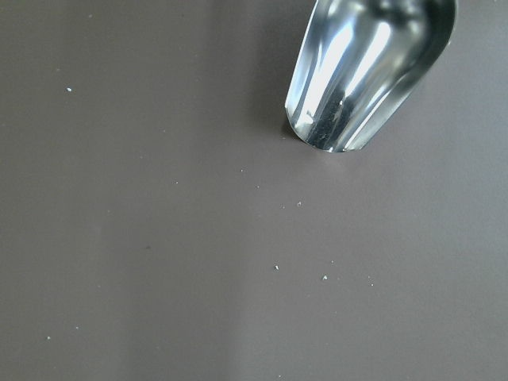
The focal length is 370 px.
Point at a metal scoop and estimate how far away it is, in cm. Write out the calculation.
Position in the image: (367, 51)
Endpoints: (301, 48), (416, 83)
Span in pixels = √((416 - 301)² + (83 - 48)²) = 120 px
Real span ≈ 8.8 cm
Distance = focal length × real span / span in pixels = 370 × 8.8 / 120 = 27.1 cm
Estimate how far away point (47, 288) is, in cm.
30.5
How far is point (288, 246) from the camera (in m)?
0.300
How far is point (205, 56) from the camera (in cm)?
30.4
